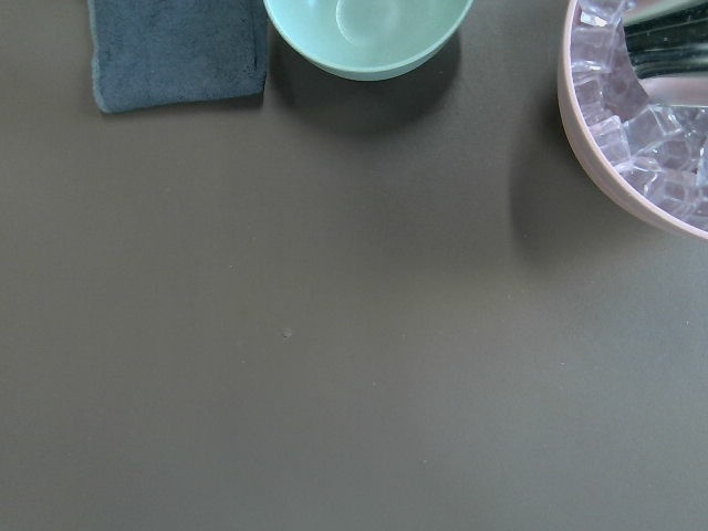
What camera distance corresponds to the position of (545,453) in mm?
334

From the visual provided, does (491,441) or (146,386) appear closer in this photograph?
(491,441)

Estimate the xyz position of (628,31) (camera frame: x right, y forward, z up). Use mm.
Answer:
(141, 262, 120)

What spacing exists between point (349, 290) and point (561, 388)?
15.4 cm

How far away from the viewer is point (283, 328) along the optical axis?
35.7 cm

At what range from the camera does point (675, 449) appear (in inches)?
12.83

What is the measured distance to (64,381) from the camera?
37.2 centimetres

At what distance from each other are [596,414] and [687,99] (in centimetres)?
19.6

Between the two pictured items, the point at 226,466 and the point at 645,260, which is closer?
the point at 645,260

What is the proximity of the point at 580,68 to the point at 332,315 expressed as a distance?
0.703ft

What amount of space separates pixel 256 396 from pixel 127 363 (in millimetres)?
98

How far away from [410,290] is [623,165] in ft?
0.485

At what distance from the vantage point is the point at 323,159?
0.361 meters

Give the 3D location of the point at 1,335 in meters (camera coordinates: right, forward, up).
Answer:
(-0.263, 0.380, -0.054)

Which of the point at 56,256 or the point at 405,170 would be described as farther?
the point at 56,256

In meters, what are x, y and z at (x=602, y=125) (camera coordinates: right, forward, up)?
(0.134, 0.278, 0.075)

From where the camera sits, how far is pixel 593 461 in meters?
0.331

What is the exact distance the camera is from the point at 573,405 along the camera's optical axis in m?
0.334

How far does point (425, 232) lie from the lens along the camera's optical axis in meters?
0.350

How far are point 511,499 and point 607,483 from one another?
0.203 feet

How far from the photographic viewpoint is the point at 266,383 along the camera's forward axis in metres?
0.357
